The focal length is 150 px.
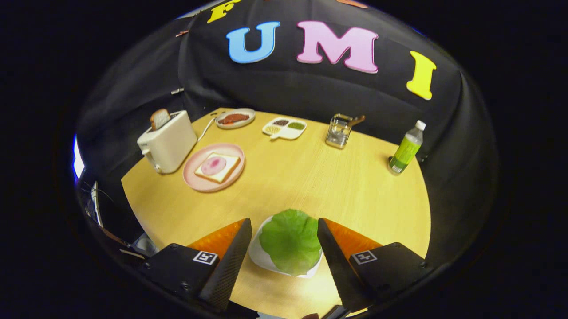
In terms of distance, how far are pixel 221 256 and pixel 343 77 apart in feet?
2.234

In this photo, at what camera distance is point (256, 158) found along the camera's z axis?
44.1 cm

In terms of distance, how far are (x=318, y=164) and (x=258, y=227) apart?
25.6 cm

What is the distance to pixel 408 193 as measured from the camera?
303 millimetres

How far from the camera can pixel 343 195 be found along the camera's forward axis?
0.325m

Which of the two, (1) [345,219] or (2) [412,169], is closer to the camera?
(1) [345,219]

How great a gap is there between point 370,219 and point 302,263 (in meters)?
0.186

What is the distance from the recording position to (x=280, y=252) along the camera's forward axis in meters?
0.205

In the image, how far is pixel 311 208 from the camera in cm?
30.4

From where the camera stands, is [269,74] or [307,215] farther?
[269,74]

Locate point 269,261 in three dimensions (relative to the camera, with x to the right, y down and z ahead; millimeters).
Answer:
(-32, 192, 199)

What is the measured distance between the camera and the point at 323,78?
1.643 feet

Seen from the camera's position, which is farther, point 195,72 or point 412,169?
point 195,72

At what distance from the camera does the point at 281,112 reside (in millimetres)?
720

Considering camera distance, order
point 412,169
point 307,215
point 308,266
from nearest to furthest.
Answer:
point 308,266, point 307,215, point 412,169

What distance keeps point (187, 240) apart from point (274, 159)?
354 mm

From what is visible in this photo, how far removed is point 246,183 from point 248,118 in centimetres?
43.1

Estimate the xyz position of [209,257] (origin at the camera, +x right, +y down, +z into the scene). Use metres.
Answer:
(-0.047, 0.064, 0.061)

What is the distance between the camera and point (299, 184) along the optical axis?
14.11 inches

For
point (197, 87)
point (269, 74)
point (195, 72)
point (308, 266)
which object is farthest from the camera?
point (197, 87)

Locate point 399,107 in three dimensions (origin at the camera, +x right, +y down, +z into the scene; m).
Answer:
(0.488, -0.291, 0.445)

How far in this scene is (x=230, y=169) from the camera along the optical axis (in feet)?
1.188

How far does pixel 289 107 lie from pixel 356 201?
0.591 meters
